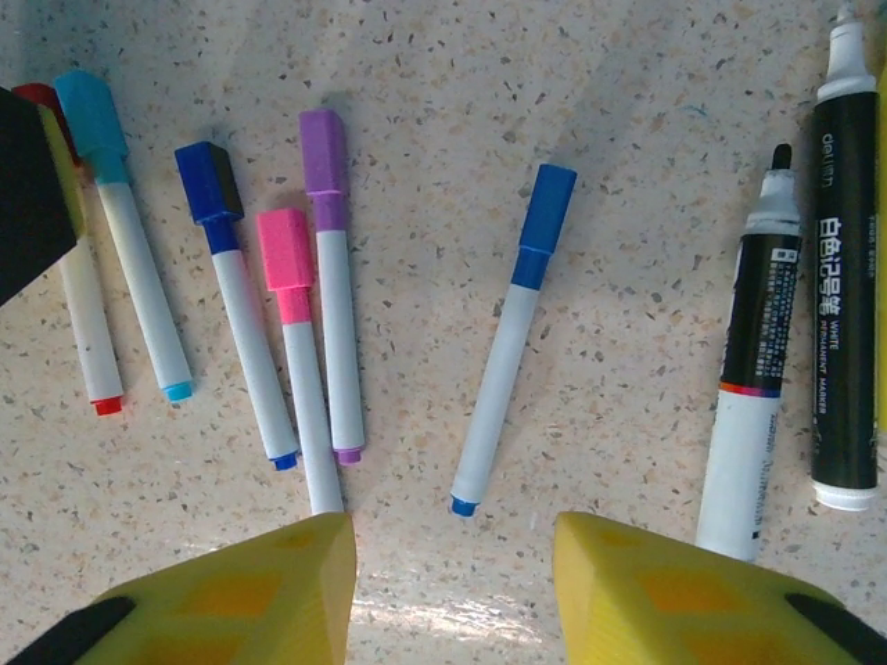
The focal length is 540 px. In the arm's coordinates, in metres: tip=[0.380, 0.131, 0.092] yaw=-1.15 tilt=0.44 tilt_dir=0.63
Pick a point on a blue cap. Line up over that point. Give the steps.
Blue cap: pixel (543, 220)
Where the gripper would land: (475, 443)
Error right in the picture ~ 0.020 m
Error up in the picture ~ 0.065 m
Picture right, in the arm's axes = (cos(yaw), sin(yaw)) = (cos(-1.15), sin(-1.15)) = (0.408, -0.913)
Picture up, in the arm's axes = (-sin(yaw), cos(yaw)) = (0.913, 0.408)
Move = error right * picture right + error up * picture up = 0.020 * (0.408, -0.913) + 0.065 * (0.913, 0.408) = (0.068, 0.008) m
New position = tip + move = (0.380, 0.131) + (0.068, 0.008) = (0.448, 0.139) m
Length of the move = sqrt(0.068**2 + 0.008**2) = 0.068 m
Already lined up (within 0.02 m)? 0.068 >= 0.02, so no
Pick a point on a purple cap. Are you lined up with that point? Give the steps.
Purple cap: pixel (325, 168)
Where the gripper would land: (475, 443)
Error right in the picture ~ -0.043 m
Error up in the picture ~ 0.083 m
Picture right, in the arm's axes = (cos(yaw), sin(yaw)) = (cos(-1.15), sin(-1.15)) = (0.408, -0.913)
Picture up, in the arm's axes = (-sin(yaw), cos(yaw)) = (0.913, 0.408)
Move = error right * picture right + error up * picture up = -0.043 * (0.408, -0.913) + 0.083 * (0.913, 0.408) = (0.058, 0.073) m
New position = tip + move = (0.380, 0.131) + (0.058, 0.073) = (0.438, 0.204) m
Length of the move = sqrt(0.058**2 + 0.073**2) = 0.093 m
Lined up (within 0.02 m)? 0.093 >= 0.02, so no
